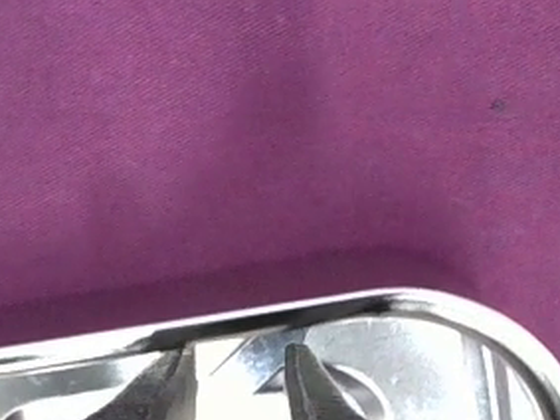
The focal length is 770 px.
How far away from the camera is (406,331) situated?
161mm

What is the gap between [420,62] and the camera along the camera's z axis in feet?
0.485

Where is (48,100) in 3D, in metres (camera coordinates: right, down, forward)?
(-0.046, -0.022, 0.156)

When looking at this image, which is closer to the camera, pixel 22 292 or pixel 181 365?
pixel 181 365

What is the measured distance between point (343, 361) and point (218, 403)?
3.0 centimetres

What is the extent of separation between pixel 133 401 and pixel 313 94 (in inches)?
2.76

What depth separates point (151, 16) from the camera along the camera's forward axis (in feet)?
0.491

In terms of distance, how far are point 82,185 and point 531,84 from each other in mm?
91

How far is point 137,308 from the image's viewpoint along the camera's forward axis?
166 mm

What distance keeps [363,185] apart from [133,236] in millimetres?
49

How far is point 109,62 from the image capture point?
15.3cm

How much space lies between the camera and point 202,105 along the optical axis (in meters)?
0.153

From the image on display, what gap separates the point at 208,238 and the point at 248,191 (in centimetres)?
1.3

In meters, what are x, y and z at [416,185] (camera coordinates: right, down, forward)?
(0.027, -0.005, 0.154)

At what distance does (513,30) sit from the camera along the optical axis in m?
0.145

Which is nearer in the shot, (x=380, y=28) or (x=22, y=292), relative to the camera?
(x=380, y=28)

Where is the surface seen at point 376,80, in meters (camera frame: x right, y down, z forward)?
(0.018, -0.025, 0.149)

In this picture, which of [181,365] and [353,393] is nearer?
[181,365]

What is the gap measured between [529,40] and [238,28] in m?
0.054

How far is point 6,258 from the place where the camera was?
6.52 inches

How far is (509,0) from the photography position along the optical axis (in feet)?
0.472
